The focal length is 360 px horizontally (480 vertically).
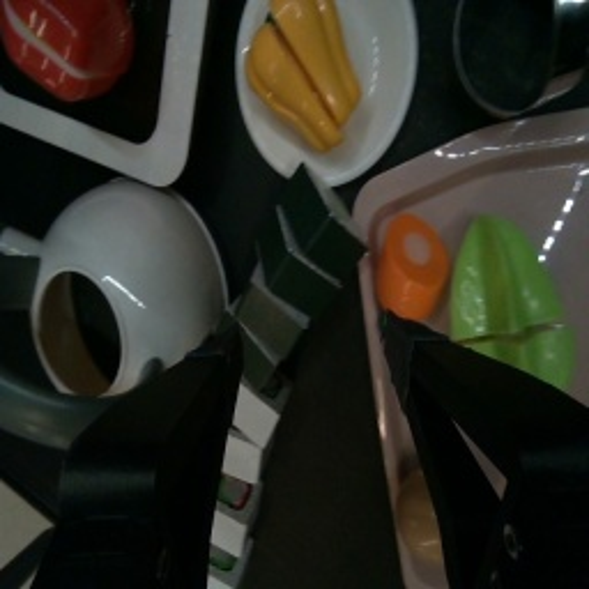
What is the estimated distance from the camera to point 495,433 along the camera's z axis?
0.253 feet

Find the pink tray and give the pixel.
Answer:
[410, 182]

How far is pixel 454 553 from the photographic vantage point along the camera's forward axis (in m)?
0.099

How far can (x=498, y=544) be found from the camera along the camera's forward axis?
79 millimetres

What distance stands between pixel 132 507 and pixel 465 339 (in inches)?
7.11

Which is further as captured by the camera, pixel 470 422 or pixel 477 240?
pixel 477 240

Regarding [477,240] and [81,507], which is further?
[477,240]

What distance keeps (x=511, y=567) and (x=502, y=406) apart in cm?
2.5

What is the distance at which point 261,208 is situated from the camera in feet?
0.781

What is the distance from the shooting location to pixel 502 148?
0.191m

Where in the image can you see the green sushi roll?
(281, 288)

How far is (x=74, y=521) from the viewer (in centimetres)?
7.0

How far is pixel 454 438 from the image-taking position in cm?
11.3

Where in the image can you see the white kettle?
(129, 288)

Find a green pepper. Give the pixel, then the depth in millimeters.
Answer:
(511, 288), 188 millimeters

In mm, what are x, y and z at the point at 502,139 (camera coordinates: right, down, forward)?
(110, -61, 191)

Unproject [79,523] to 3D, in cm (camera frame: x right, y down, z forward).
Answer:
(-4.2, 3.4, 6.9)

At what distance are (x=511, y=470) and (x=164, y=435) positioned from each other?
7.2 centimetres

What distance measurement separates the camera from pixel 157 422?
0.080 metres
